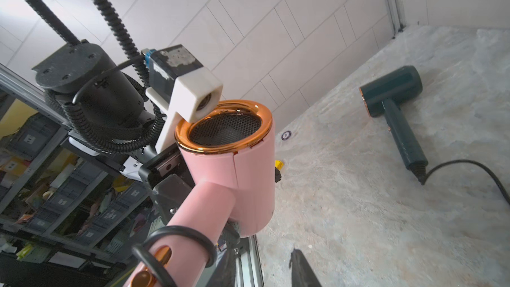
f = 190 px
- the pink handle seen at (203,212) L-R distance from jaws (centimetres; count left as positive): 4.2
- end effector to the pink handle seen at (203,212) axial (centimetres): 3.8
